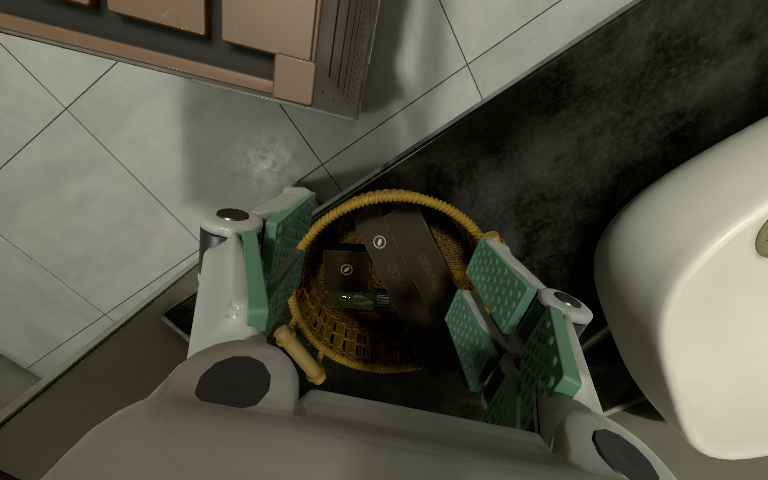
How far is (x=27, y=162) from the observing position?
100.1 centimetres

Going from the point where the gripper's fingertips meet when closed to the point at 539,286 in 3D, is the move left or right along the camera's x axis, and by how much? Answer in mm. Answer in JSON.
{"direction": "right", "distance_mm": 54}

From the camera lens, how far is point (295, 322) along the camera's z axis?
260mm

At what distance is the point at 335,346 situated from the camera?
30.0cm

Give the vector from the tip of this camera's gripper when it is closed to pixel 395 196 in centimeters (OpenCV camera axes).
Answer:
(0.8, -5.1, 9.8)

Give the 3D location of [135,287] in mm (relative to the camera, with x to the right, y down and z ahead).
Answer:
(-1091, 208, 1217)

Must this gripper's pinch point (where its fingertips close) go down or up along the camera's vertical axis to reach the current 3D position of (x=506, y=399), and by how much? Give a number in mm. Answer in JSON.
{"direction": "down", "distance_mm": 34}

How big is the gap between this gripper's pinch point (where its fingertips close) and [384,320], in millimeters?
243

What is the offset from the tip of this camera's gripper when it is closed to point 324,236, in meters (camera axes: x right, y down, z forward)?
(-0.067, -0.019, 0.180)

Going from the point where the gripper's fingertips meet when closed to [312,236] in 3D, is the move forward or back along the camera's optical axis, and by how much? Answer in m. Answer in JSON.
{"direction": "forward", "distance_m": 0.108}

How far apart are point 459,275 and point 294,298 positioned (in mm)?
188

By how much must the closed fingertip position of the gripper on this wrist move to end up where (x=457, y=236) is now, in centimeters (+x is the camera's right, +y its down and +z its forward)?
(8.2, -1.9, 18.5)

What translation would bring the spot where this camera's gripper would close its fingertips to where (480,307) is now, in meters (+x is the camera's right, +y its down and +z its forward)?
(0.045, 0.017, 0.004)

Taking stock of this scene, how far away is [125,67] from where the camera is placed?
90.5cm

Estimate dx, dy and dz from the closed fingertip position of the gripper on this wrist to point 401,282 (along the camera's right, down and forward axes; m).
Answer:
(0.016, 0.027, 0.150)

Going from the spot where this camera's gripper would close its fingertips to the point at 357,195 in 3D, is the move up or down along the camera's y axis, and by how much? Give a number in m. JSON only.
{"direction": "up", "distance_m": 0.063}

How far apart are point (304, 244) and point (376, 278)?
0.117 metres

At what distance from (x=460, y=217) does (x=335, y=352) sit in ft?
0.618

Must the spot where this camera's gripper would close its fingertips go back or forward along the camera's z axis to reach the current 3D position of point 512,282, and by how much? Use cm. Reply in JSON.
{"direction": "back", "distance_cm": 2.8}

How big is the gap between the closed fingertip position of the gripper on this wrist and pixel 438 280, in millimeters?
149
